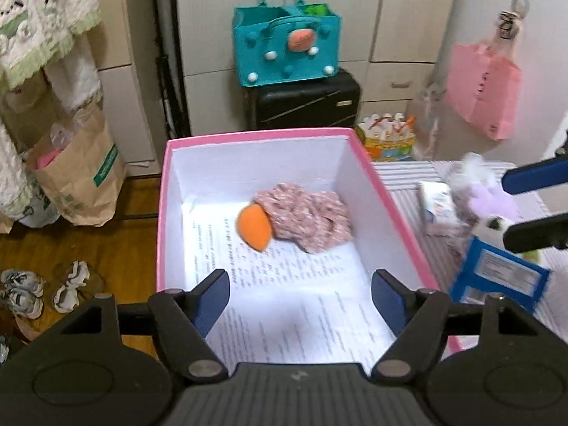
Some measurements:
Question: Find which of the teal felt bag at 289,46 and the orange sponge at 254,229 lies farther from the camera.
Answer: The teal felt bag is further away.

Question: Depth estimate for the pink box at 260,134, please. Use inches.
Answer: Looks like 13.2 inches.

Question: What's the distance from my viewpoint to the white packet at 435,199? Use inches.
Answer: Close to 16.5 inches.

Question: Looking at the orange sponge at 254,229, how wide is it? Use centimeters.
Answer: It's about 3.8 centimeters across.

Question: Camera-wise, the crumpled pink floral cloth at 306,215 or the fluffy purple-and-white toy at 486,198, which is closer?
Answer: It's the crumpled pink floral cloth.

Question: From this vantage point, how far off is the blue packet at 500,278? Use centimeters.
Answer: About 30.8 centimeters from the camera.

